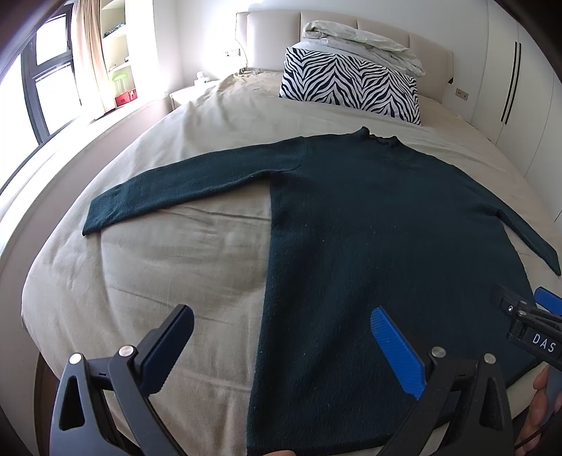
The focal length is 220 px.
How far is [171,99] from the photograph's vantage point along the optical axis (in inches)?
54.98

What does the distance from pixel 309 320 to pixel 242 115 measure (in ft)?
1.984

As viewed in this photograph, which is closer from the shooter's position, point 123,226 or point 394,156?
point 123,226

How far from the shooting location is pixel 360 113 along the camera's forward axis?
2.147 ft

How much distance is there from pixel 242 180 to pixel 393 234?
0.774 feet

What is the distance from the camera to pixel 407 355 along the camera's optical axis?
0.064 metres

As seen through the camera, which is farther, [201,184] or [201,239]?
[201,184]

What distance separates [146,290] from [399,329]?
0.821 ft

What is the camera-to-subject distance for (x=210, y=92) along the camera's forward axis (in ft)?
2.809

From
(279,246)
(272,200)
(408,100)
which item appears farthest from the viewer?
(408,100)

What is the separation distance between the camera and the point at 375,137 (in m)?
0.453

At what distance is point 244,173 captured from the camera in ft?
1.122

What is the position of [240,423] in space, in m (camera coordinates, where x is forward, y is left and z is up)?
(0.133, 0.036, -0.157)

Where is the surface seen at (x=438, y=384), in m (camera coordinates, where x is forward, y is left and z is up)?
(0.043, -0.050, -0.046)

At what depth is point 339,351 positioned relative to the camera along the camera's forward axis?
0.573ft

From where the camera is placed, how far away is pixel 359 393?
0.147 meters

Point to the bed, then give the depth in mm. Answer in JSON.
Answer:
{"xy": [169, 267], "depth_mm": 234}

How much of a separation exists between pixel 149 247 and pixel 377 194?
0.350 metres
